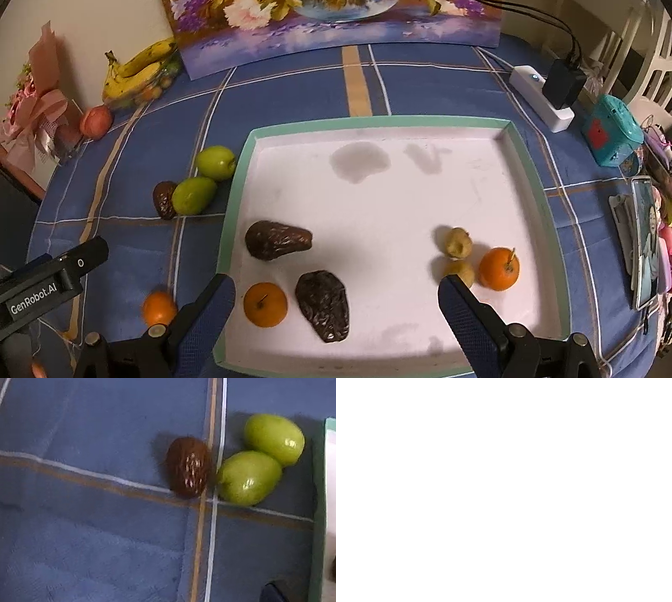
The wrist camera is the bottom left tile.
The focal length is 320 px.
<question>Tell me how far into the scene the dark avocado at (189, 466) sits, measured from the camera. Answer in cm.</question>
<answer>21.1 cm.</answer>
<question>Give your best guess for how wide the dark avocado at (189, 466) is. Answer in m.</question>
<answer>Around 0.035 m, I'd say.</answer>
